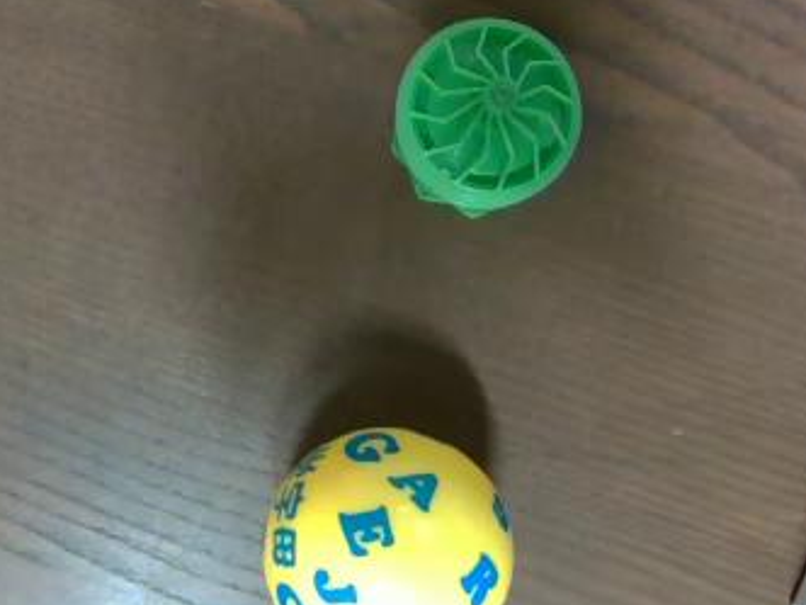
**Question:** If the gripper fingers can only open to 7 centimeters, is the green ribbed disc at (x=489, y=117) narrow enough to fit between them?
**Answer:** Yes

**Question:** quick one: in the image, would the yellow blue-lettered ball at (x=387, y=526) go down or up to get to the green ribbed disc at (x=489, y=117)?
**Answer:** up

